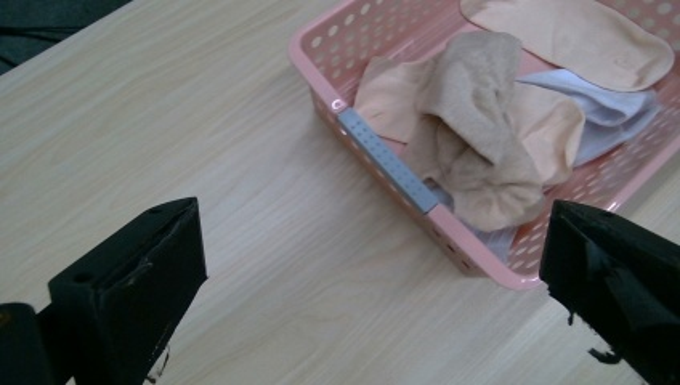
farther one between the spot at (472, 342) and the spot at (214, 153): spot at (214, 153)
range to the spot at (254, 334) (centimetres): 25.3
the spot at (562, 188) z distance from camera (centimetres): 26.7
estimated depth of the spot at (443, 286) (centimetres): 26.0
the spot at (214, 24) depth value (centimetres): 33.6
